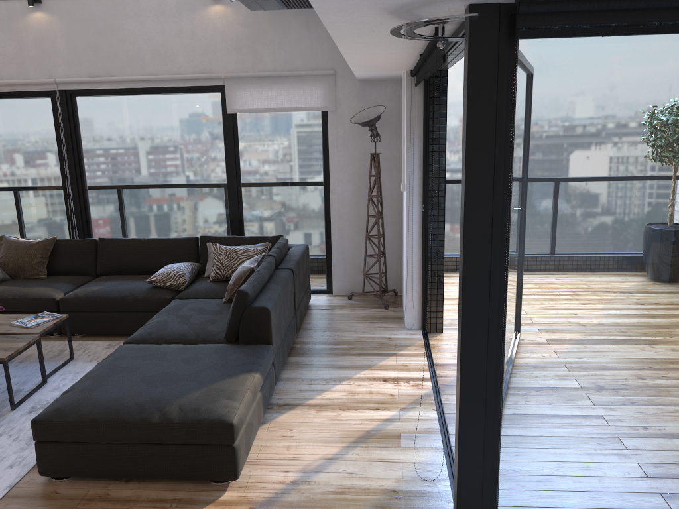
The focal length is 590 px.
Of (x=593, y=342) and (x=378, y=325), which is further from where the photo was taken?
(x=378, y=325)

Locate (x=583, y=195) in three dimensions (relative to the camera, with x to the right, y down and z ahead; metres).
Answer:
(0.85, -0.24, 2.05)

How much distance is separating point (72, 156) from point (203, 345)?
3199 mm

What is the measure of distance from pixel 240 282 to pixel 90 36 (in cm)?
294

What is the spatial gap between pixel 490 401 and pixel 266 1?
2959 millimetres

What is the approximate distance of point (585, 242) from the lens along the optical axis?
2.09 metres

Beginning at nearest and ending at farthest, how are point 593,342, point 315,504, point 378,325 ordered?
1. point 593,342
2. point 315,504
3. point 378,325

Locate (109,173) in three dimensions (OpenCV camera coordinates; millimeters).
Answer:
(-2297, -900, 5861)

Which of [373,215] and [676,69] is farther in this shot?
[373,215]

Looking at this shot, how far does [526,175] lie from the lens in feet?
6.73

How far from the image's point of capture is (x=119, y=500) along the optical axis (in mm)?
2741

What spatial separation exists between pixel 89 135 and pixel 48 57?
784mm

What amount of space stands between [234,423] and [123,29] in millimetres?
4247

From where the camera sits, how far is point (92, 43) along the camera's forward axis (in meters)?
5.49

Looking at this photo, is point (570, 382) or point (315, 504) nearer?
point (570, 382)

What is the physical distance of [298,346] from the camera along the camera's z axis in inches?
180

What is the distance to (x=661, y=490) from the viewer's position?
2.30 m

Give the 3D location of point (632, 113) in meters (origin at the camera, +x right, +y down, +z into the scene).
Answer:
(0.99, -0.50, 1.98)

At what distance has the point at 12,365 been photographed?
14.2 feet

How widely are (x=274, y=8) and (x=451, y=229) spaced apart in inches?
137

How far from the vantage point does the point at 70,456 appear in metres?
2.83

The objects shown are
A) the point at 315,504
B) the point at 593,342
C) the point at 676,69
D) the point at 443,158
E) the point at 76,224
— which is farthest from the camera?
the point at 76,224

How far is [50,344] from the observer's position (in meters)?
4.71
